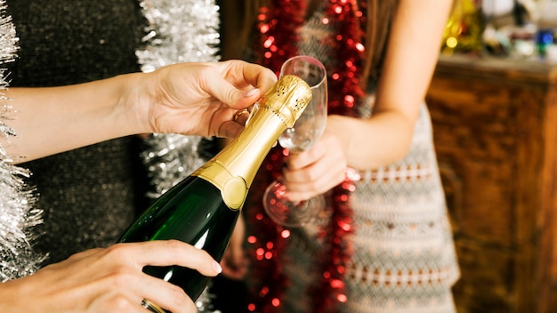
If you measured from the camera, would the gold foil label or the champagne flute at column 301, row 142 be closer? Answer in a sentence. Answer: Measured from the camera, the closer of the gold foil label and the champagne flute at column 301, row 142 is the gold foil label.
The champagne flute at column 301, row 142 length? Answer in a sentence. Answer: The real-world length of the champagne flute at column 301, row 142 comes to approximately 19 centimetres.
